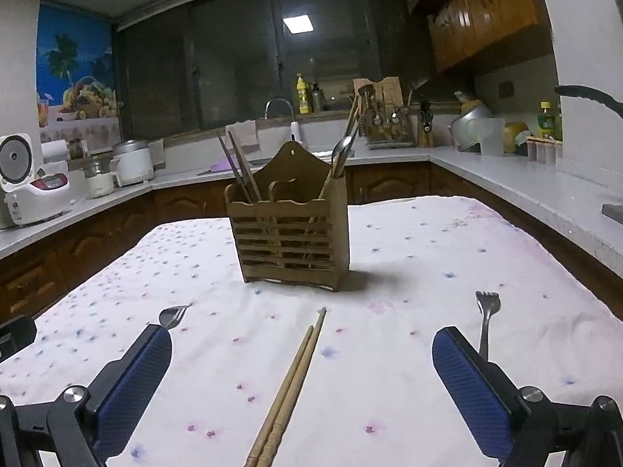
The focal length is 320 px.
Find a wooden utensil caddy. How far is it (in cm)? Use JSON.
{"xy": [291, 237], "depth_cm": 38.9}
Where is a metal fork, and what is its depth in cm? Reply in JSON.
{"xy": [488, 301], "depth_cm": 30.0}
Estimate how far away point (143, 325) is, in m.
0.348
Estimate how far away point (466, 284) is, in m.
0.347
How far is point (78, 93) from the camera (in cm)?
165.7
